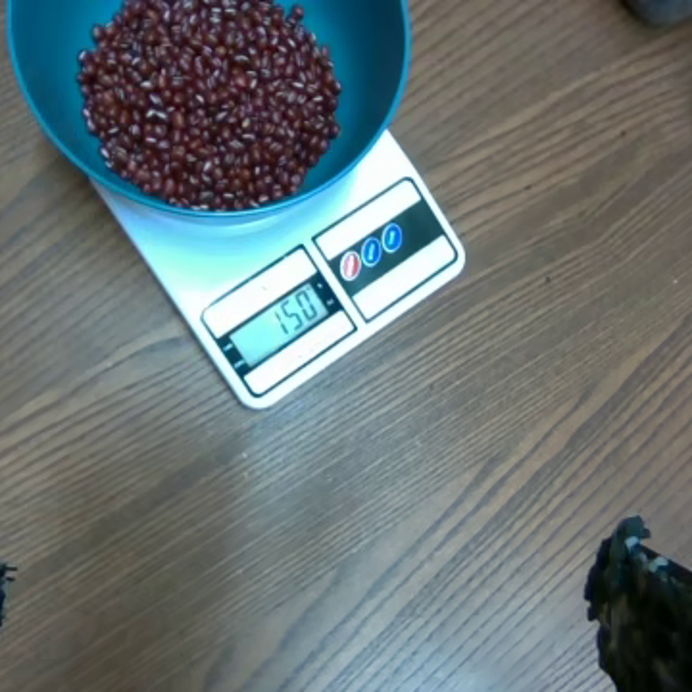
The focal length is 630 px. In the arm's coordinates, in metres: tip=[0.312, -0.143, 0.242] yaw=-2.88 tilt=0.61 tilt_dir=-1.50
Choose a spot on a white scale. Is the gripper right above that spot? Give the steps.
White scale: at (293, 281)
Where the gripper would land: (243, 472)
Offset right in the image ~ 0.023 m
Offset up in the image ~ 0.101 m
Image right, in the arm's axes = (cos(yaw), sin(yaw)) = (cos(-2.88), sin(-2.88)) = (-0.966, -0.259)
Image up, in the arm's axes = (-sin(yaw), cos(yaw)) = (0.259, -0.966)
Move = offset right * image right + offset up * image up = 0.023 * (-0.966, -0.259) + 0.101 * (0.259, -0.966) = (0.004, -0.104) m
Goal = tip + move = (0.312, -0.143) + (0.004, -0.104) = (0.316, -0.247) m
Distance to move = sqrt(0.004**2 + (-0.104)**2) = 0.104 m
Lined up (within 0.02 m)? 0.104 >= 0.02, so no
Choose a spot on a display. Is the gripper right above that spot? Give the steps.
Display: at (271, 329)
Where the gripper would land: (243, 472)
Offset right in the image ~ 0.013 m
Offset up in the image ~ 0.075 m
Image right, in the arm's axes = (cos(yaw), sin(yaw)) = (cos(-2.88), sin(-2.88)) = (-0.966, -0.259)
Image up, in the arm's axes = (-sin(yaw), cos(yaw)) = (0.259, -0.966)
Move = offset right * image right + offset up * image up = 0.013 * (-0.966, -0.259) + 0.075 * (0.259, -0.966) = (0.007, -0.076) m
Goal = tip + move = (0.312, -0.143) + (0.007, -0.076) = (0.319, -0.219) m
Distance to move = sqrt(0.007**2 + (-0.076)**2) = 0.076 m
Lined up (within 0.02 m)? 0.076 >= 0.02, so no
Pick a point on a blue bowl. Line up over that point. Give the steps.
Blue bowl: at (370, 54)
Where the gripper would land: (243, 472)
Offset right in the image ~ 0.053 m
Offset up in the image ~ 0.202 m
Image right, in the arm's axes = (cos(yaw), sin(yaw)) = (cos(-2.88), sin(-2.88)) = (-0.966, -0.259)
Image up, in the arm's axes = (-sin(yaw), cos(yaw)) = (0.259, -0.966)
Move = offset right * image right + offset up * image up = 0.053 * (-0.966, -0.259) + 0.202 * (0.259, -0.966) = (0.001, -0.209) m
Goal = tip + move = (0.312, -0.143) + (0.001, -0.209) = (0.313, -0.352) m
Distance to move = sqrt(0.001**2 + (-0.209)**2) = 0.209 m
Already lined up (within 0.02 m)? 0.209 >= 0.02, so no
